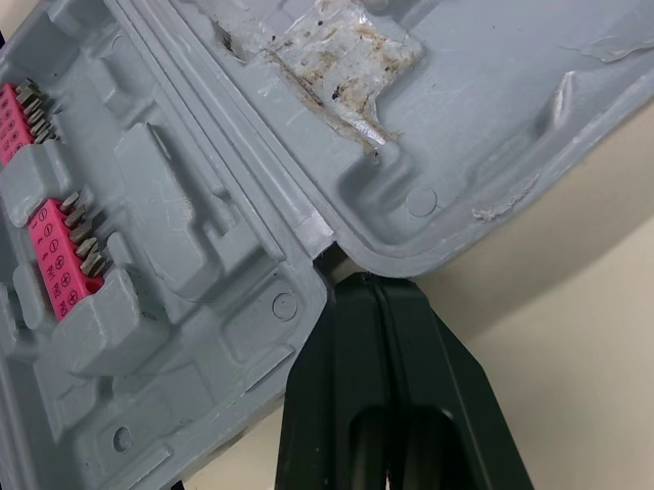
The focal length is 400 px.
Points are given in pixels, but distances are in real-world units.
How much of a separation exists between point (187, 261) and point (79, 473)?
77 millimetres

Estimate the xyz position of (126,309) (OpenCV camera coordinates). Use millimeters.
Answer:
(-58, 18, 114)

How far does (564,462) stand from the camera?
78mm

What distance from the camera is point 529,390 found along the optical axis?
0.083 meters

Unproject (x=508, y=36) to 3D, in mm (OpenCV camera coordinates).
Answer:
(44, -51, 99)

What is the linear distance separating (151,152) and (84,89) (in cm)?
7.2

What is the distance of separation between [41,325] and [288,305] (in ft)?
0.284

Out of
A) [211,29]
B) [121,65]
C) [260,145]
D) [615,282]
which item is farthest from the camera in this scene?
[121,65]

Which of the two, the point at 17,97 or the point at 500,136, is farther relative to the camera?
the point at 17,97

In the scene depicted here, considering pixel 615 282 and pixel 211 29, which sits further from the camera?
pixel 211 29

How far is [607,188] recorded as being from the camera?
8.3 cm

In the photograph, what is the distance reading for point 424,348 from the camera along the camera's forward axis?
66 mm

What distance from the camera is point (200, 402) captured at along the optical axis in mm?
113

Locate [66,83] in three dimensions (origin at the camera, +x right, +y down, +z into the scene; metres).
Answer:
(-0.113, -0.070, 0.174)

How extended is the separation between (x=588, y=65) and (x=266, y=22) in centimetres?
9.3

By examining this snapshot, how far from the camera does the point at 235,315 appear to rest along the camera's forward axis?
0.115 m

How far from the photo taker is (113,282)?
11.9 centimetres

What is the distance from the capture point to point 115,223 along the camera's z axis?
138 millimetres

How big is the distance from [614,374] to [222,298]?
9.4cm

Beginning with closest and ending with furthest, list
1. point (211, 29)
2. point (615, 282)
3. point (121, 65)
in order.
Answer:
point (615, 282)
point (211, 29)
point (121, 65)

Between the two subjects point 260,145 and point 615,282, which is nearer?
point 615,282

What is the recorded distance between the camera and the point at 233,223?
0.370 feet

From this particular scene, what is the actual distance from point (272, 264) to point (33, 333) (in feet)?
0.304
